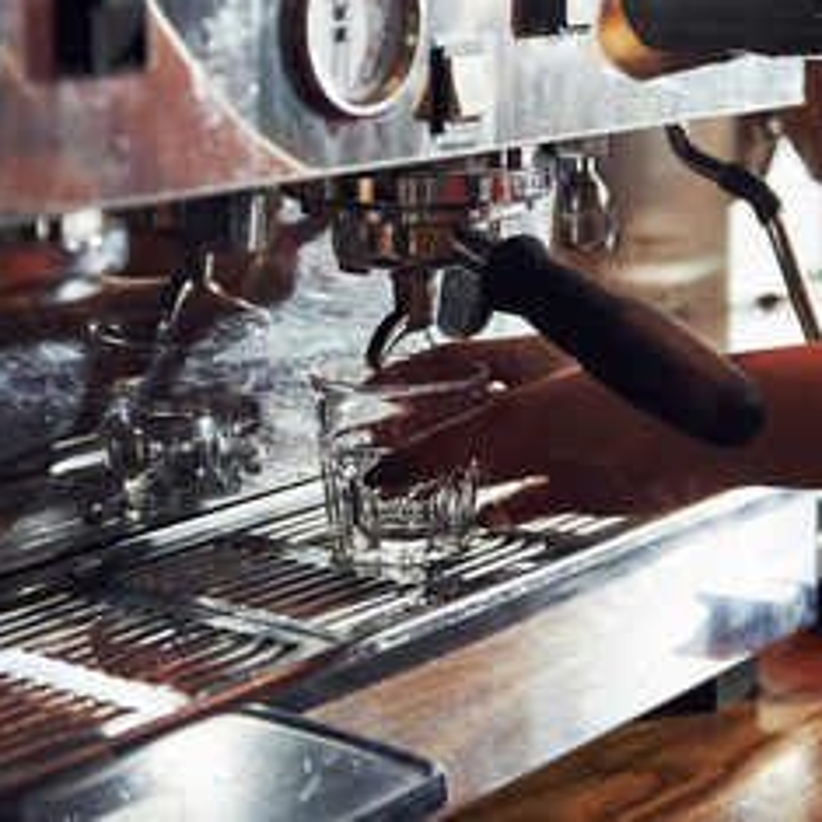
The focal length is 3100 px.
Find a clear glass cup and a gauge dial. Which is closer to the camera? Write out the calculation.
Clear glass cup: pixel (379, 435), depth ≈ 123.4 cm
Gauge dial: pixel (355, 19), depth ≈ 105.7 cm
Depths: 105.7 < 123.4
Closer to the camera: gauge dial
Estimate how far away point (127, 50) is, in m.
0.986
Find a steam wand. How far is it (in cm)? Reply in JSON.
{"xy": [764, 215], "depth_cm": 136.8}
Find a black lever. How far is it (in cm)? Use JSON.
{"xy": [617, 341], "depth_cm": 106.7}
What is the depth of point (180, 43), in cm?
100.2
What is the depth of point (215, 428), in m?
1.270
